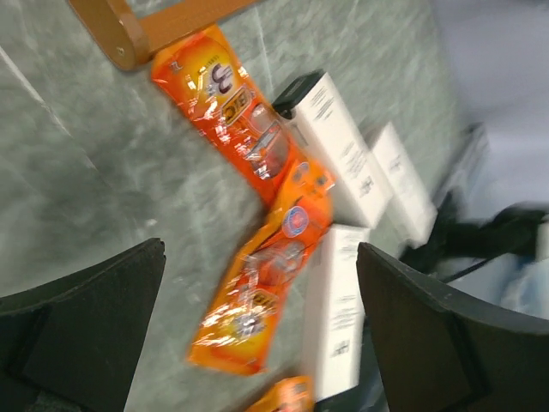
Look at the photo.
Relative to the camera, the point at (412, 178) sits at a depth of 424 millimetres.
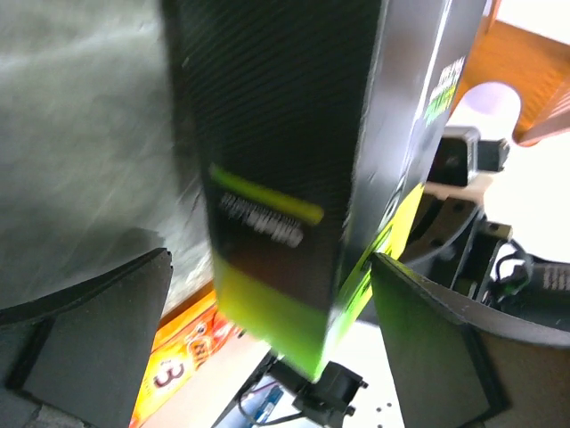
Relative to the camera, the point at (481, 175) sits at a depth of 260 millimetres.
